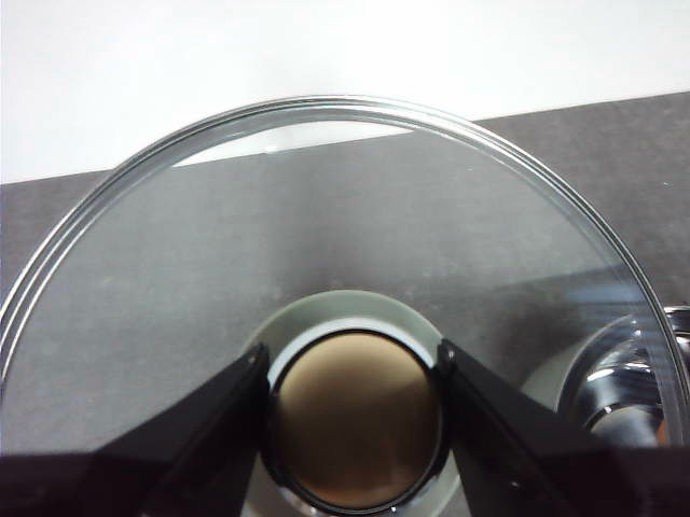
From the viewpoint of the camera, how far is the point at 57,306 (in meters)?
0.54

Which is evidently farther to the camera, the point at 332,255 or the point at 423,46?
the point at 423,46

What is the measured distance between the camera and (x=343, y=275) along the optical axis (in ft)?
1.85

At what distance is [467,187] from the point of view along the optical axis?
0.62m

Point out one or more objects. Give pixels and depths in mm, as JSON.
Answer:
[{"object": "lid", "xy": [325, 248], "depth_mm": 580}]

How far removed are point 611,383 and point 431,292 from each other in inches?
8.16

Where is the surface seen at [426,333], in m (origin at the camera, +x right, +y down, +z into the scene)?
(0.019, 0.019, 0.125)

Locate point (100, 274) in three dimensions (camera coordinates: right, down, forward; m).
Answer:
(-0.289, 0.017, 0.563)

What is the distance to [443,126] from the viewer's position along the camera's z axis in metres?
0.18

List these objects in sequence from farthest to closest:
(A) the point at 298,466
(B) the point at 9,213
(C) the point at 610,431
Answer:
1. (B) the point at 9,213
2. (C) the point at 610,431
3. (A) the point at 298,466

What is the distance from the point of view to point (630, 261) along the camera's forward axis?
0.17 meters

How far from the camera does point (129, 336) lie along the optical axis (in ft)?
1.73

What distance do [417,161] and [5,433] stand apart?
0.54 meters

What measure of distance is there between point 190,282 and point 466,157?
1.240ft

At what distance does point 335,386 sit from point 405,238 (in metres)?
0.48

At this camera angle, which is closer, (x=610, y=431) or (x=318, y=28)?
(x=610, y=431)

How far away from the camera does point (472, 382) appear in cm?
10.3

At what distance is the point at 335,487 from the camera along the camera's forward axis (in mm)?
105
